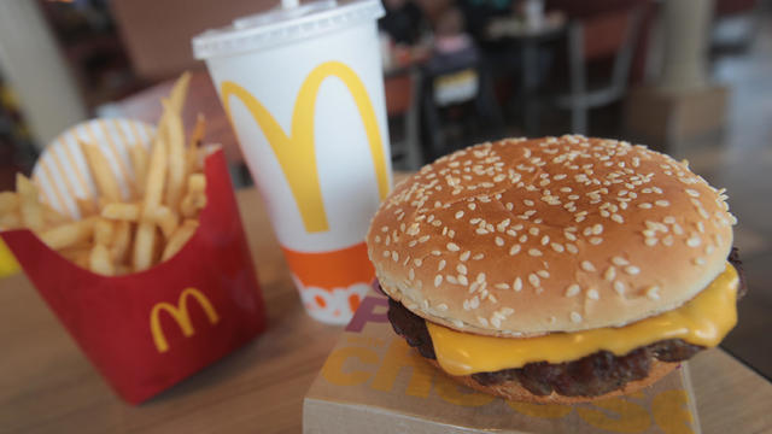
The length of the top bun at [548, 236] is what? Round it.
4 in, roughly.
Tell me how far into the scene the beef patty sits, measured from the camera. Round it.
About 6 in.
